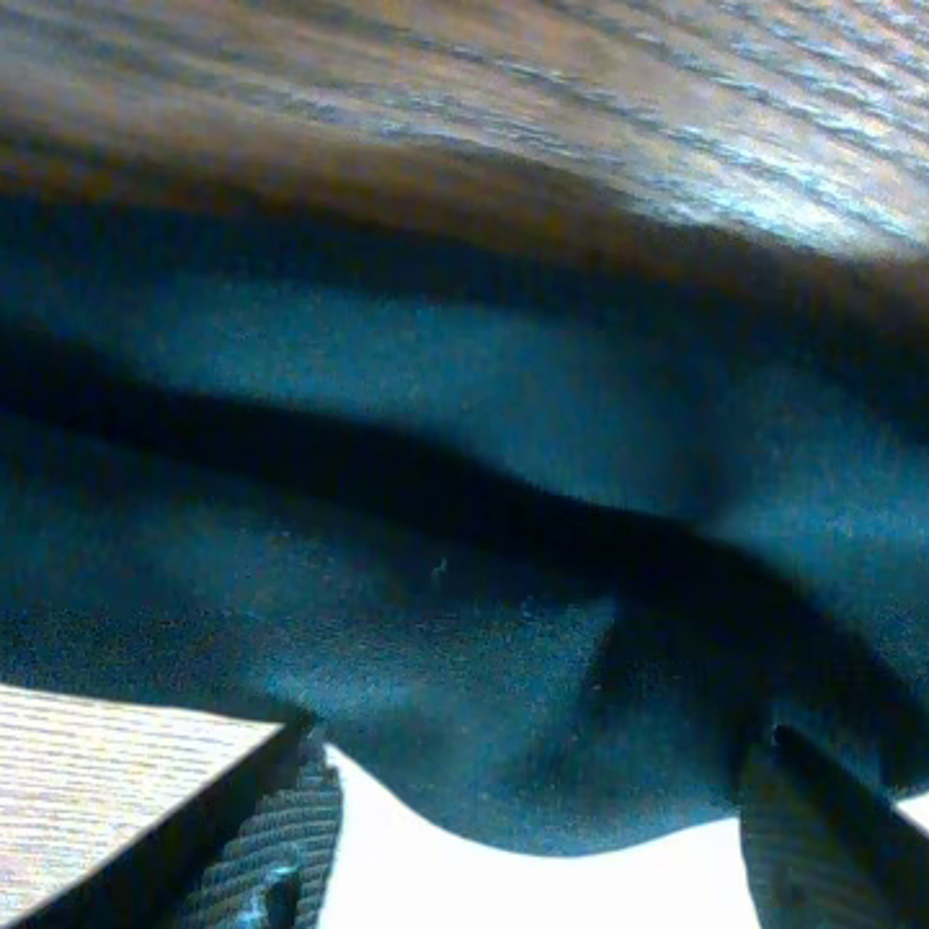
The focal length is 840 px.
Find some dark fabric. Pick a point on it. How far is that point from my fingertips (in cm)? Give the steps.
Where the fingertips would meet: at (535, 768), depth: about 9.5 cm
Dark fabric: at (535, 514), depth: about 9.1 cm
Ahead = object depth - fingertip depth = 9.1 - 9.5 = -0.4 cm
Right of the fingertips: about 0.0 cm
Down from the fingertips: about -2.9 cm
Straight-line distance = sqrt(ahead^2 + right^2 + down^2) = sqrt((-0.4)^2 + 0.0^2 + (-2.9)^2) = 2.9 cm
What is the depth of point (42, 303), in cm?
7.6
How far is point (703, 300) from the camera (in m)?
0.092
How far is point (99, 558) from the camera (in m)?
0.078
